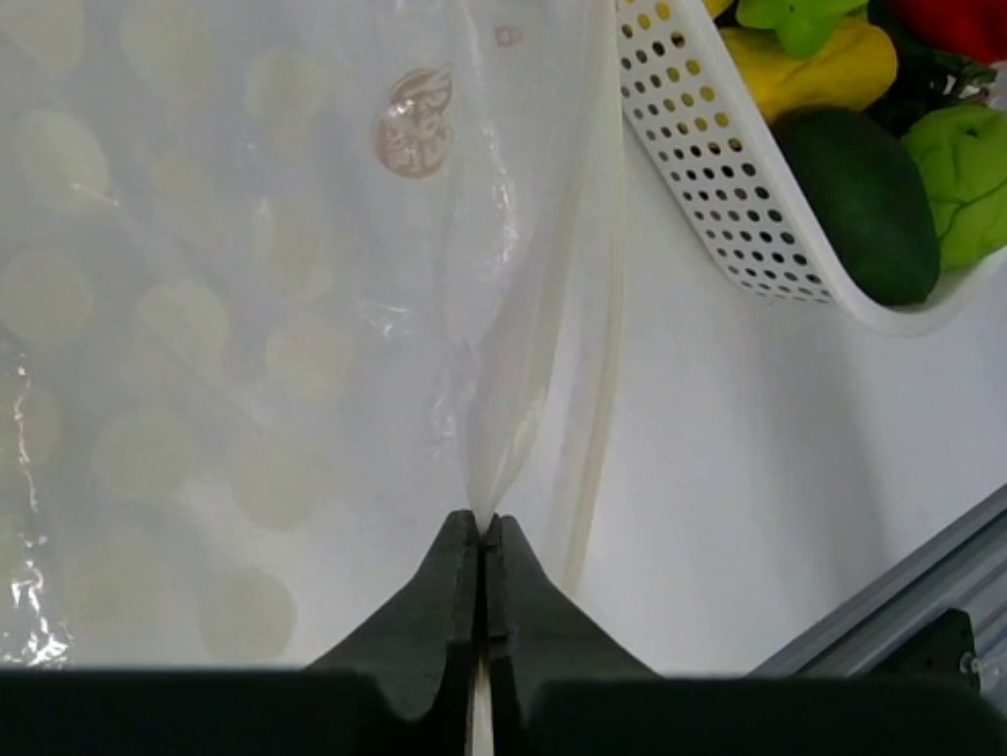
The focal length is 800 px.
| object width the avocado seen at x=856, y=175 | 4.7 centimeters |
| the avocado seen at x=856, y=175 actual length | 9.5 centimeters |
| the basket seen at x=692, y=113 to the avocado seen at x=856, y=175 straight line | 6.9 centimeters |
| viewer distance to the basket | 32.3 centimeters |
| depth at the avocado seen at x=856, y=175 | 31.5 centimeters |
